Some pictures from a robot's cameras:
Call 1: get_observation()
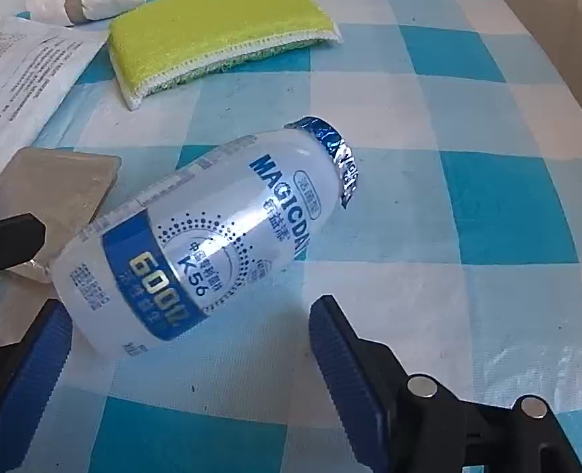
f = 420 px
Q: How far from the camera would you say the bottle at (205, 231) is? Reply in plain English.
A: 103 mm from the camera.
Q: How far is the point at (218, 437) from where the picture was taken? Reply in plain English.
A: Roughly 111 mm from the viewpoint.
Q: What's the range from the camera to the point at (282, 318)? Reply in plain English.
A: 133 mm.
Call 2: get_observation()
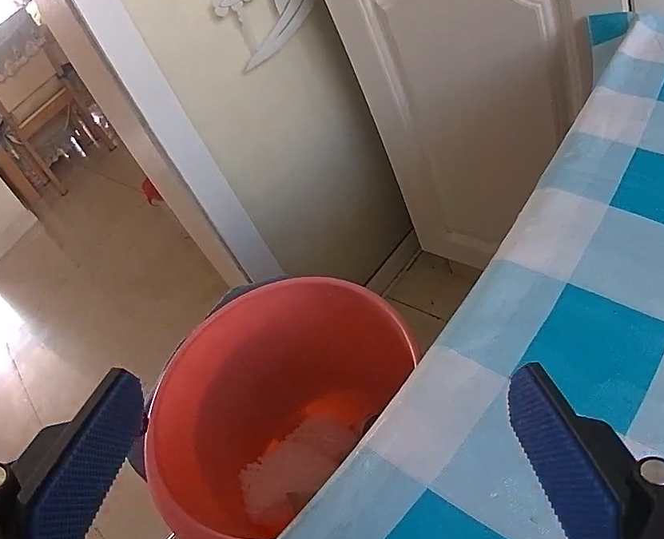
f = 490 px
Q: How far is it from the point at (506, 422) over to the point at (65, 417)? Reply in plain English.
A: Close to 1306 mm.
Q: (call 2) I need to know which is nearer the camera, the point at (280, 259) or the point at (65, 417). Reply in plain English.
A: Going with the point at (280, 259).
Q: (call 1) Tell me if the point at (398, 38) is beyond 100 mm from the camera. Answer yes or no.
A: Yes
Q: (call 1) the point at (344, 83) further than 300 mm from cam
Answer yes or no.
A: No
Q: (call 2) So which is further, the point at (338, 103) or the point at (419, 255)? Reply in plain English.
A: That's the point at (419, 255).
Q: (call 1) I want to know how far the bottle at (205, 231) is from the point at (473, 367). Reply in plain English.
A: It's about 95 mm.
